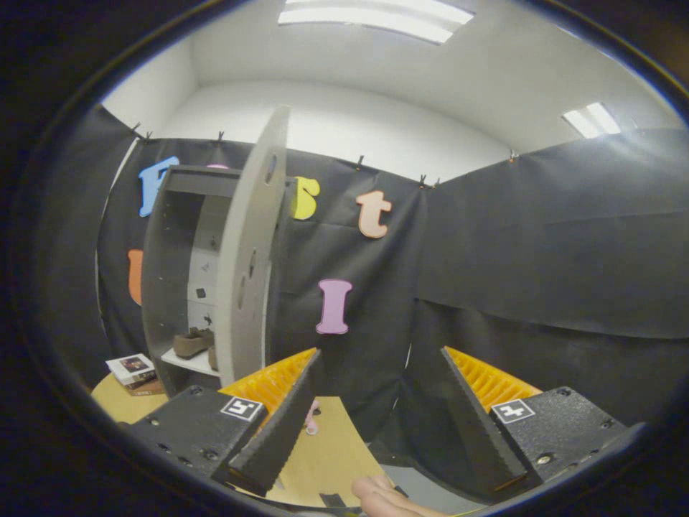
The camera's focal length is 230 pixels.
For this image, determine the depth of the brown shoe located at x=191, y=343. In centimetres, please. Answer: 58.6 cm
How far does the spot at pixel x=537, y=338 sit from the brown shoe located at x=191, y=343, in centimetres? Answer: 110.0 cm
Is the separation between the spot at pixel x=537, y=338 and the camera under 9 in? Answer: Nope
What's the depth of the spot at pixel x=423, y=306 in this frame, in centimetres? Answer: 115.3 cm
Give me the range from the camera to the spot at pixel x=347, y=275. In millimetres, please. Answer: 1170 mm
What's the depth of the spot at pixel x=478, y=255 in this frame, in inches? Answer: 33.3 in
